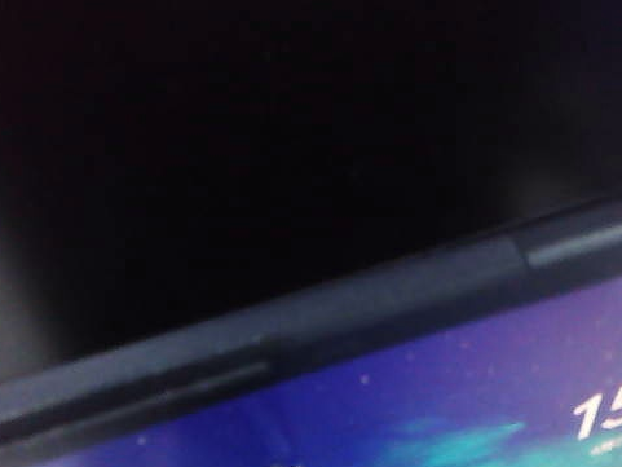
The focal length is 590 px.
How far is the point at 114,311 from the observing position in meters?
0.226

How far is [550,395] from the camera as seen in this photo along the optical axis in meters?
0.113

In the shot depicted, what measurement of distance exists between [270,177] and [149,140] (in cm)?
4.5

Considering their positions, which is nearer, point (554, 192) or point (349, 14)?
point (349, 14)

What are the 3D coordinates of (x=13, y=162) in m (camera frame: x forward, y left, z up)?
(0.182, 0.088, 0.021)

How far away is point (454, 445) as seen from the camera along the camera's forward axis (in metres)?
0.113

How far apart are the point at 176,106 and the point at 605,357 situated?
14.1cm

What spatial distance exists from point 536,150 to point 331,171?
99 mm

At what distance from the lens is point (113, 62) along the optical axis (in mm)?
174

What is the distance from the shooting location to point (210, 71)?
186 millimetres

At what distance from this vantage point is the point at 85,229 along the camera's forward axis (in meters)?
0.202

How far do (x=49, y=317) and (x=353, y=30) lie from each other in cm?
14.7

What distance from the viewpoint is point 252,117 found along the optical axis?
0.655 feet

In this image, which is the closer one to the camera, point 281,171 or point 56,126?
point 56,126

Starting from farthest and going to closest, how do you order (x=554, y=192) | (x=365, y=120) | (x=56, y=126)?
(x=554, y=192)
(x=365, y=120)
(x=56, y=126)

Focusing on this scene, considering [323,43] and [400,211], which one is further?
[400,211]

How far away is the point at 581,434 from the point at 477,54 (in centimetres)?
14.2

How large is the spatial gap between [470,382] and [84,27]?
138 millimetres

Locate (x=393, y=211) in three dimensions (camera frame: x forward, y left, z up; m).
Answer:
(0.249, -0.035, 0.009)

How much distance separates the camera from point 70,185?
19.2 centimetres

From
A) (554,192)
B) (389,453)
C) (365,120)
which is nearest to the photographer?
(389,453)

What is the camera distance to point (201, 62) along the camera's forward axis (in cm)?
18.3

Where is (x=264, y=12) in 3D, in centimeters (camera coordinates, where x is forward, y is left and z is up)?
(18.0, 1.4, 6.7)
